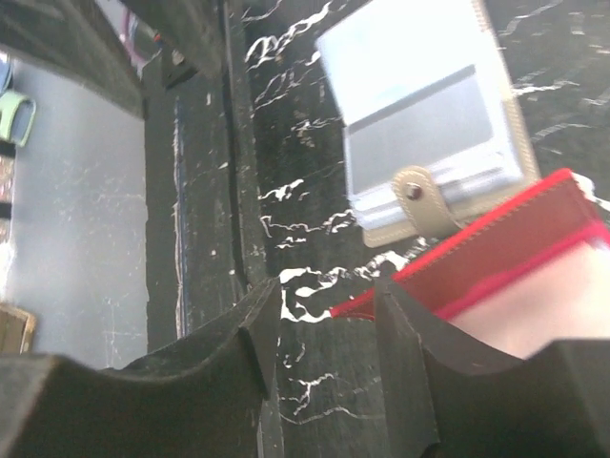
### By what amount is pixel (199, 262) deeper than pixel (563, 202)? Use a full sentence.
The distance from the camera to pixel (199, 262) minus the distance to pixel (563, 202) comes out to 0.209 metres.

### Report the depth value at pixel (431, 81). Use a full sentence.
Pixel (431, 81) appears at a camera distance of 0.234 metres.

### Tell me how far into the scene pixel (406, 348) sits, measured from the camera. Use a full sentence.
From the viewpoint of this photo, pixel (406, 348) is 0.082 metres away.

